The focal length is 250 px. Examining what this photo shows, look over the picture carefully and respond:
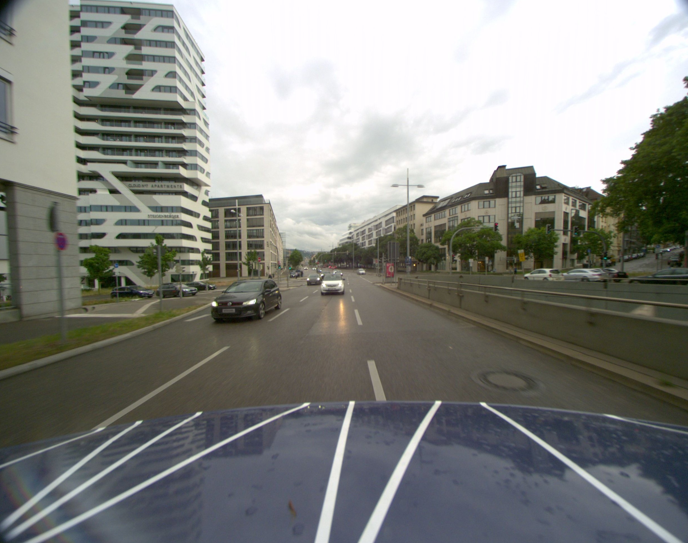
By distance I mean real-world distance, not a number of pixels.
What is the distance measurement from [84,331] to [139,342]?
2304mm

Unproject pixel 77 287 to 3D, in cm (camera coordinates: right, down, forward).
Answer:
(-1175, 72, 1171)

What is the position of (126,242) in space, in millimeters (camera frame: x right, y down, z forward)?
(-48710, -6426, 59216)

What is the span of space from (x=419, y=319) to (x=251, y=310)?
222 inches

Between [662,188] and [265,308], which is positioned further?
[662,188]

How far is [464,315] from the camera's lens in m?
8.19

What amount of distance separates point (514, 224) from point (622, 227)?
36060 mm

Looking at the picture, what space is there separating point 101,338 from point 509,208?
2733 inches

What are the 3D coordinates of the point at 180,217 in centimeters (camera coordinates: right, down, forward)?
(-3704, -1225, 5960)

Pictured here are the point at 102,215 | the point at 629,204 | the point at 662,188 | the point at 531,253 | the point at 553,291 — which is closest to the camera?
the point at 553,291

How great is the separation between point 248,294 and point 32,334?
250 inches

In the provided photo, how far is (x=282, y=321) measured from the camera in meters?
9.13

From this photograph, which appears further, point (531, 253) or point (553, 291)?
point (531, 253)

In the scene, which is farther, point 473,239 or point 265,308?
point 473,239

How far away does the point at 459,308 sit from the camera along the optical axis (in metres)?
8.83

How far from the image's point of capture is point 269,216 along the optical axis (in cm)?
7871

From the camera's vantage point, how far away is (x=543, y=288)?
16.0 m

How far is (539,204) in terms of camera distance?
56126 millimetres

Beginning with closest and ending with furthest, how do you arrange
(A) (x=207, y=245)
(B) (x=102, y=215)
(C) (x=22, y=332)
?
(C) (x=22, y=332) < (B) (x=102, y=215) < (A) (x=207, y=245)

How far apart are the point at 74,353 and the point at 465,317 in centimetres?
984

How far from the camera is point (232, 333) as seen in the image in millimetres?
7706

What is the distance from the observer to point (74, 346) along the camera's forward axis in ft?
20.0

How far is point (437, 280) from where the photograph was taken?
75.4 ft
